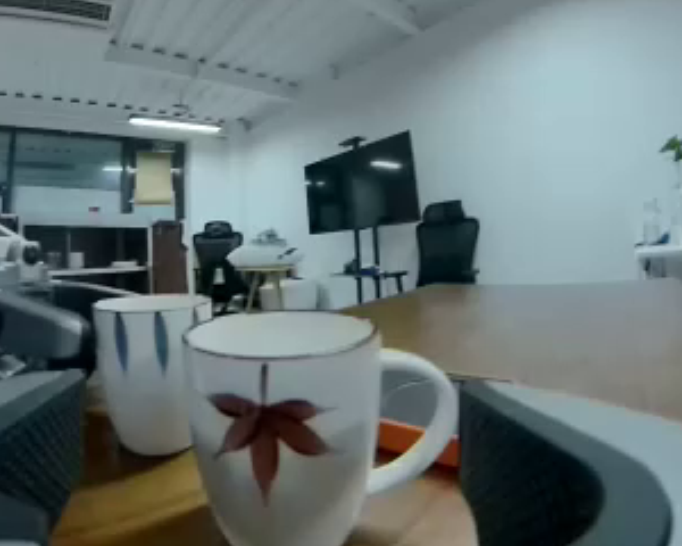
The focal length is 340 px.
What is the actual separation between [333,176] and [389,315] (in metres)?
2.788

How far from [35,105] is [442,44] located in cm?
482.1

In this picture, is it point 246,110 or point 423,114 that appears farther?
point 246,110

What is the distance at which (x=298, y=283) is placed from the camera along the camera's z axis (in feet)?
12.849

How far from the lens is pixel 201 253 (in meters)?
3.214

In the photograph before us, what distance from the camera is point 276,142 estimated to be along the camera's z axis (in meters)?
4.331

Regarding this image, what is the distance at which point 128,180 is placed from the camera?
13.454 feet

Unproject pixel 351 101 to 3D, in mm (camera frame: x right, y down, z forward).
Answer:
(160, -1812, 3388)

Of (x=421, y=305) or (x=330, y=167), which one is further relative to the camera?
(x=330, y=167)

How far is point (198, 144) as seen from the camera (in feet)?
14.535

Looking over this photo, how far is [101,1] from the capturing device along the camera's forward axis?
1.560 meters

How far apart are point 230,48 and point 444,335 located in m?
3.606

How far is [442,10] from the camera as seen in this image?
255.0 centimetres

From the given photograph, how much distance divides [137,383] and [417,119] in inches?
125.98

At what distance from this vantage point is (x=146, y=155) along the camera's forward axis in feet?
13.638

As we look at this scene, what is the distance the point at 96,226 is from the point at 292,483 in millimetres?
2279

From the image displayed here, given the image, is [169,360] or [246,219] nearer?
[169,360]

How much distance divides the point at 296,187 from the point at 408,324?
12.392 ft

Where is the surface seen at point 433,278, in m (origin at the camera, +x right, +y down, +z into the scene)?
(0.695, 0.050, 2.632)

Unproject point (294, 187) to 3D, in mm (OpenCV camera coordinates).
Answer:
(-561, -1054, 4125)

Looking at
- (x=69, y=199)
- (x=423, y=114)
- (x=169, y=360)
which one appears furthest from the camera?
(x=69, y=199)

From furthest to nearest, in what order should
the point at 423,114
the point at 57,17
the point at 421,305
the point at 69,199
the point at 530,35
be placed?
the point at 69,199 → the point at 423,114 → the point at 530,35 → the point at 57,17 → the point at 421,305

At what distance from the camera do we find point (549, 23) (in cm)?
202.9
